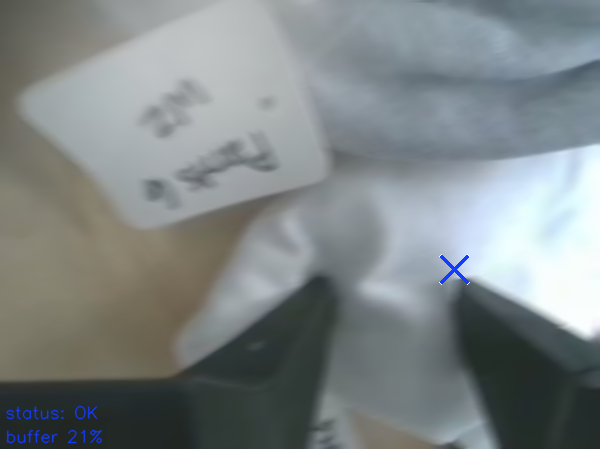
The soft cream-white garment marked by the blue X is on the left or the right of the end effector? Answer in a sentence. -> Compared with the jaws, the soft cream-white garment marked by the blue X is off to the right.
